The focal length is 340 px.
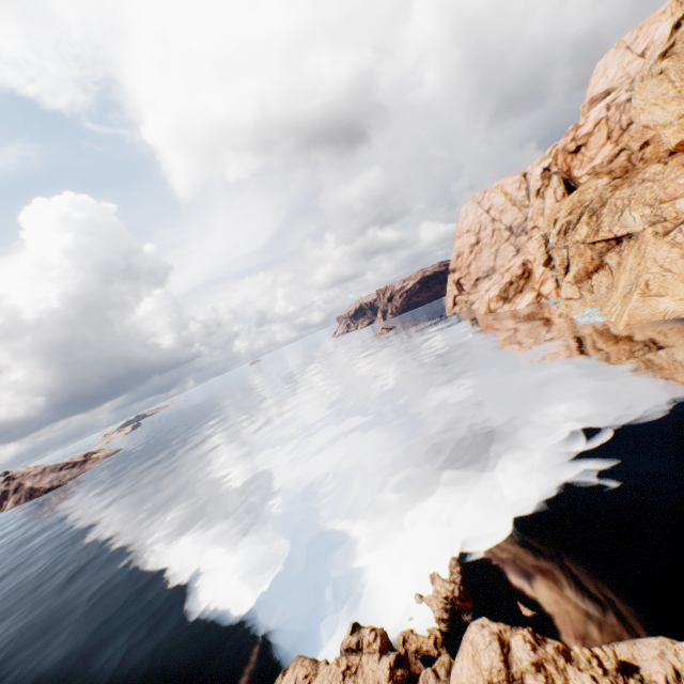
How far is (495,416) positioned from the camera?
92.9 ft

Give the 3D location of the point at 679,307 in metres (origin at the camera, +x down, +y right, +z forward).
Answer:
(-3.19, 30.95, 31.39)

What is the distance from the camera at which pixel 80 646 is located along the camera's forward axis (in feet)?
74.8

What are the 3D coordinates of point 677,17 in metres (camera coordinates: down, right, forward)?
(-30.88, 31.90, 32.56)

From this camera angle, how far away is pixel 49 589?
3381cm

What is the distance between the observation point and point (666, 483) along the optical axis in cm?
1552

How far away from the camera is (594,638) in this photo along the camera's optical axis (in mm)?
11219

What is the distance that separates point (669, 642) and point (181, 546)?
32807 mm

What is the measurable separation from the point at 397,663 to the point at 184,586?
18.5 metres

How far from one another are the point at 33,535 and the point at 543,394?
79.8m

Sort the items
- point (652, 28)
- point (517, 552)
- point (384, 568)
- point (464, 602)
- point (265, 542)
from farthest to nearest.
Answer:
point (652, 28) → point (265, 542) → point (384, 568) → point (517, 552) → point (464, 602)

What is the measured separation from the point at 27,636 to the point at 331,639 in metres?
28.8

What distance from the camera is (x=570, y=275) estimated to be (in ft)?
150

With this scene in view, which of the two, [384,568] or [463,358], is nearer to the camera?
[384,568]

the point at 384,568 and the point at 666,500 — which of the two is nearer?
the point at 666,500

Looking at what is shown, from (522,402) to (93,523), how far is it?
58.9 metres

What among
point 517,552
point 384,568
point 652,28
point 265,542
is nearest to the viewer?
point 517,552

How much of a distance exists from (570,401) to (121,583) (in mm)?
39059

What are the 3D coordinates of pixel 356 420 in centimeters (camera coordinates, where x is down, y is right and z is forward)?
(978, 180, 4256)

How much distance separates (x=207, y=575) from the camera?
24312 mm

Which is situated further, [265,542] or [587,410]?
[265,542]

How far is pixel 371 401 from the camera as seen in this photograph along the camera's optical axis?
156 ft

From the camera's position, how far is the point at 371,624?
49.8 ft
